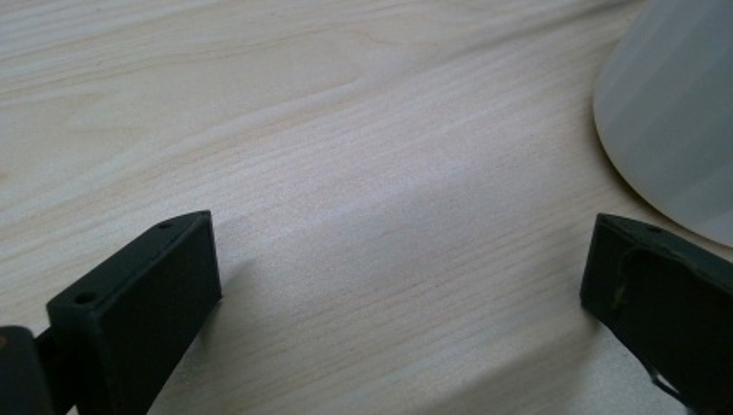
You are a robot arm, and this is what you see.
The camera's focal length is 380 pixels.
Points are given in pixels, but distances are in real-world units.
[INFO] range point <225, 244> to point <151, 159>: 3.9 centimeters.
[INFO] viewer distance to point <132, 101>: 12.6 centimeters.
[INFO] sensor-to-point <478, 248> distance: 10.4 centimeters.
